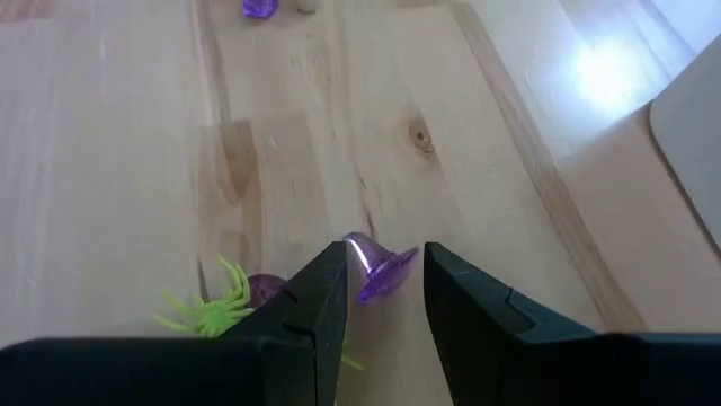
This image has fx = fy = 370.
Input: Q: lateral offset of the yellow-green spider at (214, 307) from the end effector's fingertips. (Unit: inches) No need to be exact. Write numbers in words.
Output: Two inches to the left.
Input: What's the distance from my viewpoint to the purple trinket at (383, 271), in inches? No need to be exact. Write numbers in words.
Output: Four inches.
